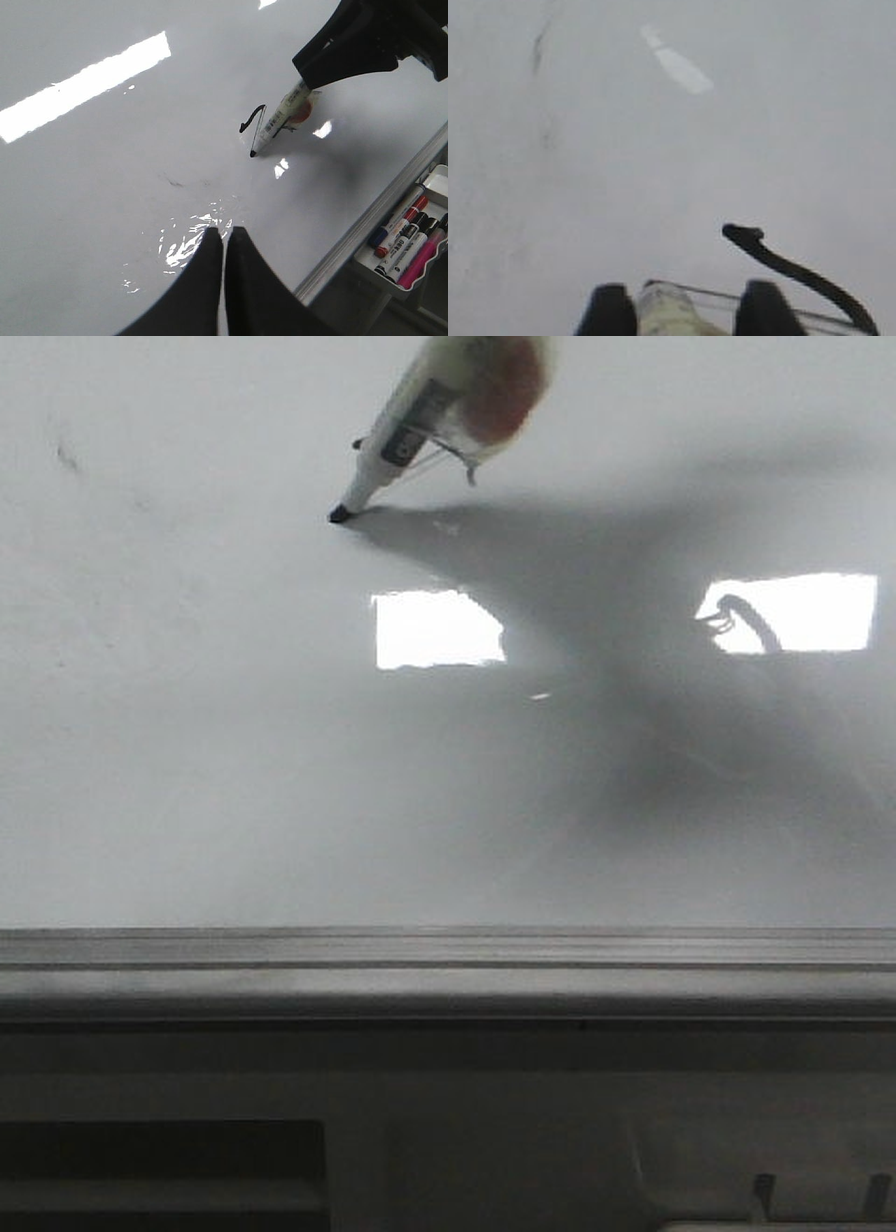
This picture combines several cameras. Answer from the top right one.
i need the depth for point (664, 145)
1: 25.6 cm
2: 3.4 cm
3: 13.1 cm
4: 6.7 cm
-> 1
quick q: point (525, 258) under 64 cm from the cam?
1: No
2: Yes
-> 2
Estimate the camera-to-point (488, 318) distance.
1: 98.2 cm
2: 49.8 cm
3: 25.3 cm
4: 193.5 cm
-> 3
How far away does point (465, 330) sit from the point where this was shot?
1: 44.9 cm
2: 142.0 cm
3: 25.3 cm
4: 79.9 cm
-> 3
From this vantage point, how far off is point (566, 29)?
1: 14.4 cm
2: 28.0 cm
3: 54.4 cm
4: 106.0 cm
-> 2
